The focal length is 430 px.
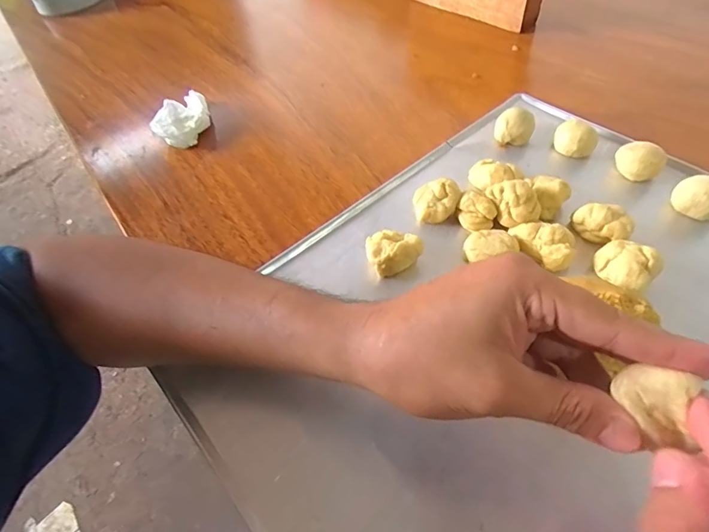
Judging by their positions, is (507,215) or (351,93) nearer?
(507,215)

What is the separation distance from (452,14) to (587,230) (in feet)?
1.421

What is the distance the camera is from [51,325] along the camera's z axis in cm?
25.5

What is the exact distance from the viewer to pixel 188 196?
0.415 m

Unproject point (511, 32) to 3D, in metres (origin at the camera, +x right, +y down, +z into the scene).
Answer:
(0.212, -0.315, 0.583)

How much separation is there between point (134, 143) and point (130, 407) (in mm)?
811

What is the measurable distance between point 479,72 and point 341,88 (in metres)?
0.167

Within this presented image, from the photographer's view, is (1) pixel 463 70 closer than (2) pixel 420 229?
No

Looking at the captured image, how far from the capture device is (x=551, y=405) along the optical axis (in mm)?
184

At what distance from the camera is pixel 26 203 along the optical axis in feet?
6.064

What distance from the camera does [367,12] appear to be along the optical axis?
2.544ft

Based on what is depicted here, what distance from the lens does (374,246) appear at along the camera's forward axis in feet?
1.110

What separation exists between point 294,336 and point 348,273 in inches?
5.22

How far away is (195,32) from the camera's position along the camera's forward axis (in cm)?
63.0

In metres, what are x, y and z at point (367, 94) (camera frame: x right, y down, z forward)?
(0.015, -0.204, 0.515)

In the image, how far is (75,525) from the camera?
0.954 metres

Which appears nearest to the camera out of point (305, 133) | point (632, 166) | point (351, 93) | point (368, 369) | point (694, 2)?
point (368, 369)

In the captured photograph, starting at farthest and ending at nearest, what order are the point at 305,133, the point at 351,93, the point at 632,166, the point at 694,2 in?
the point at 694,2 > the point at 351,93 > the point at 305,133 > the point at 632,166

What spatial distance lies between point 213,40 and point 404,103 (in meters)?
0.321

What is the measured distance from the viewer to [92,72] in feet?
1.990

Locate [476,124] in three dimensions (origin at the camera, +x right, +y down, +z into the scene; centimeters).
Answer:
(12.7, -14.7, 44.9)

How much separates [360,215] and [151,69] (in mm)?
392
